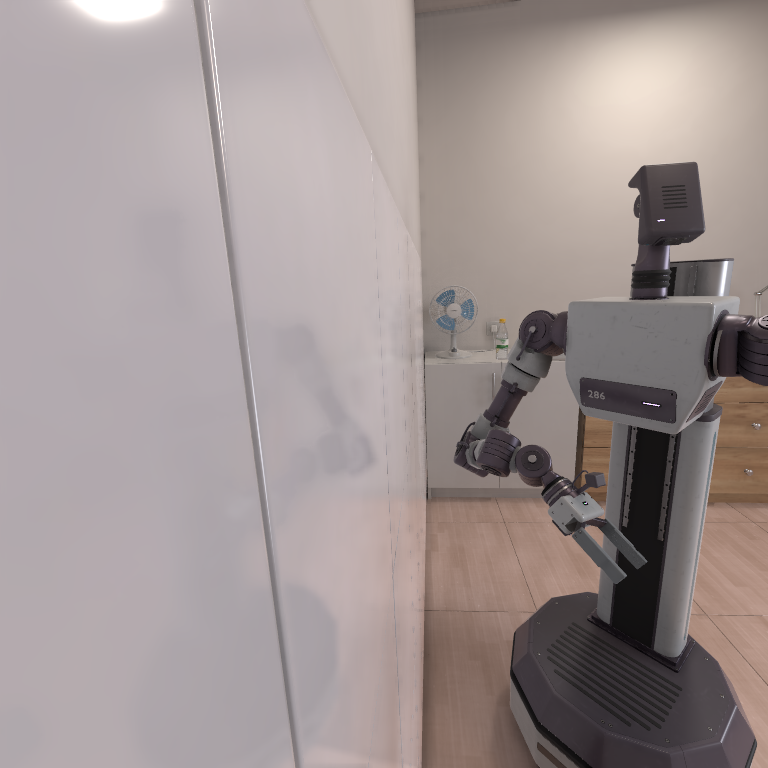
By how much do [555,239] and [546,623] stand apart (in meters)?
1.99

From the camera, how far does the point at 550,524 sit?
2.11 m

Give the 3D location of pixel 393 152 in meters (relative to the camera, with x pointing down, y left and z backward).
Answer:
(-0.343, -0.014, -0.616)

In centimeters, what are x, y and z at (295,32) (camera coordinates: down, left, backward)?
(-13.7, 3.4, -16.2)

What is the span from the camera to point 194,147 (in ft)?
0.30

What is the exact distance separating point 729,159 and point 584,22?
1040 mm

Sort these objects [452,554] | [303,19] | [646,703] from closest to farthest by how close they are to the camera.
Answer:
[303,19], [646,703], [452,554]

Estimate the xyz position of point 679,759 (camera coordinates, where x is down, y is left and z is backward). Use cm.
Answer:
(78.2, -61.5, -86.7)

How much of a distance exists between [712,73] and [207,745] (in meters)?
3.13

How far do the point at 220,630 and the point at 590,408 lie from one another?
95.3cm

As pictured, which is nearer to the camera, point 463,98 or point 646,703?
point 646,703

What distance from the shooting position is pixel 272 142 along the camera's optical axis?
0.443 ft

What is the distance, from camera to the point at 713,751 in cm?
87.8

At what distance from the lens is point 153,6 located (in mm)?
78

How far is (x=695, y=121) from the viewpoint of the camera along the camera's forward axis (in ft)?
7.13

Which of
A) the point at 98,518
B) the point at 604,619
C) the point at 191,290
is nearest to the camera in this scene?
the point at 98,518

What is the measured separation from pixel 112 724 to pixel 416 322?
4.601 ft

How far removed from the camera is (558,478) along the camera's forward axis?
798 millimetres

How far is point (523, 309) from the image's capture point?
249.2 cm

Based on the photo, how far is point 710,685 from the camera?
1.00m

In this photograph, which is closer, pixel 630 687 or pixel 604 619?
pixel 630 687

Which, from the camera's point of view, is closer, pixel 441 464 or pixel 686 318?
pixel 686 318

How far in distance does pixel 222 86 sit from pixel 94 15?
0.04 metres
